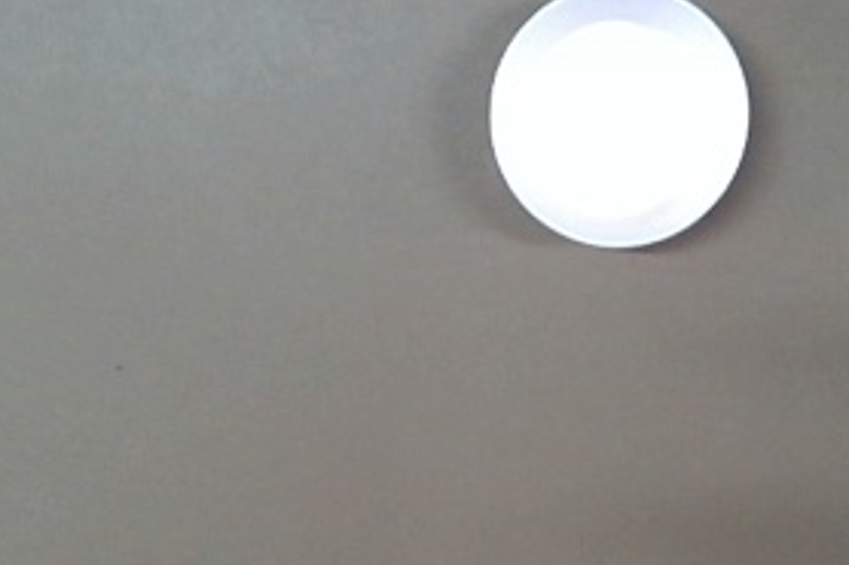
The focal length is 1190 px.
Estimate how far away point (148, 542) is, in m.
0.65
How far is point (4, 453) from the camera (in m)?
0.64
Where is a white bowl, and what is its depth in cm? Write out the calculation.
Pixel: (621, 90)
Opposite edges: (490, 114), (746, 114)
Size in pixels = 746 - 490 = 256 px
True size: about 12.4 cm
Distance from the camera = focal length * true size / size in pixels = 1190 * 12.4 / 256 = 57.6 cm
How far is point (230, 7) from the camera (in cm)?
59.0
